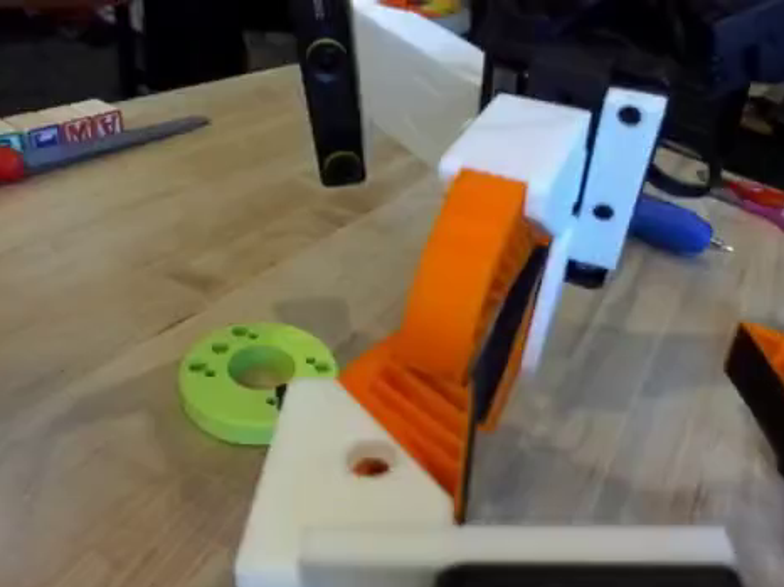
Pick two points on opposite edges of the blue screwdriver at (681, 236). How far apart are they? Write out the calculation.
Physical size ≈ 4.4 cm
Opposite edges: (675, 253), (691, 210)
Size in pixels = sqrt((691 - 675)^2 + (253 - 210)^2) = 46 px
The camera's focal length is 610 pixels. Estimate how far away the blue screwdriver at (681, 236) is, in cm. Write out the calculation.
Depth = focal length * physical size / size in pixels = 610 * 4.4 / 46 = 58.3 cm
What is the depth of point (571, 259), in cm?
24.8
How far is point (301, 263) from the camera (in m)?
0.483
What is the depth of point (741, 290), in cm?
60.2
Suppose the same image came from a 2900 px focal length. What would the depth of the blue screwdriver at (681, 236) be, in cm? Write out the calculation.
Depth = focal length * physical size / size in pixels = 2900 * 4.4 / 46 = 277.4 cm
